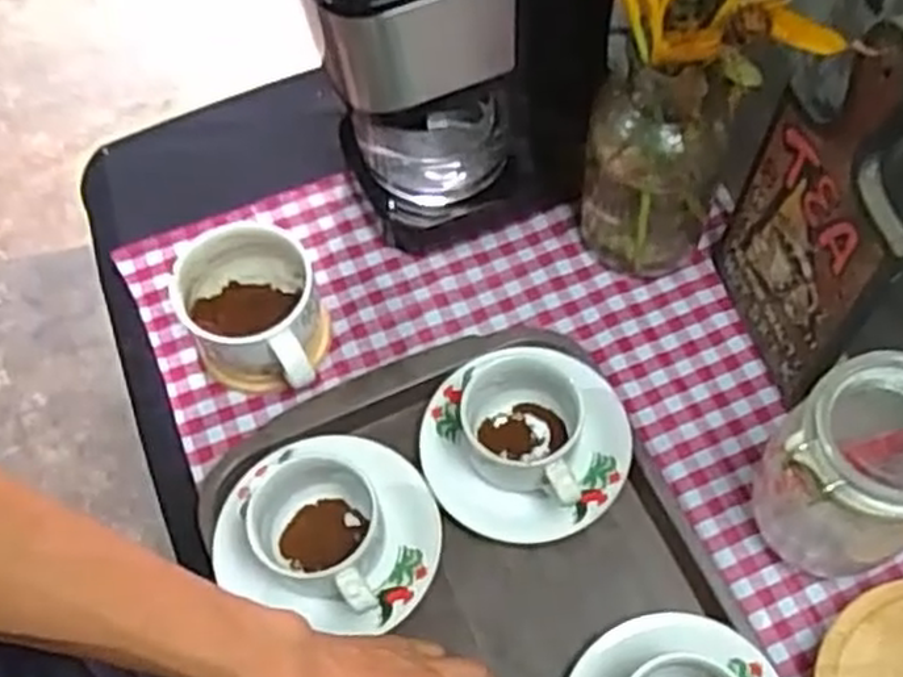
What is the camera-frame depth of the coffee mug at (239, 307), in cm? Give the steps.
Opposite edges: (249, 220), (249, 394)
Physical span parallel to the image plane ≈ 12.7 cm
Span in the image = 394 − 220 = 174 px
Focal length ≈ 910 px
Distance from the camera = focal length × physical span / span in the image = 910 × 12.7 / 174 = 66.4 cm
